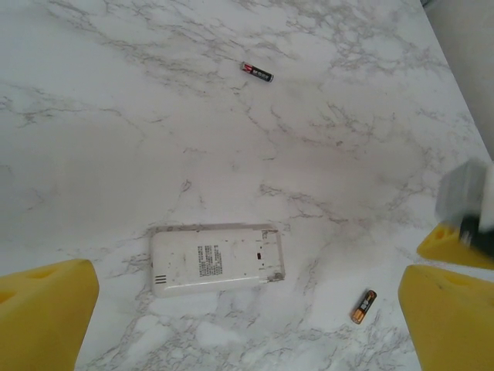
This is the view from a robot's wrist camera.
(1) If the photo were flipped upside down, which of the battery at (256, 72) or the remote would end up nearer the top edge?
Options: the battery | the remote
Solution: the remote
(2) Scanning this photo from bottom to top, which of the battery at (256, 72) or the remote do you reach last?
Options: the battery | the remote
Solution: the battery
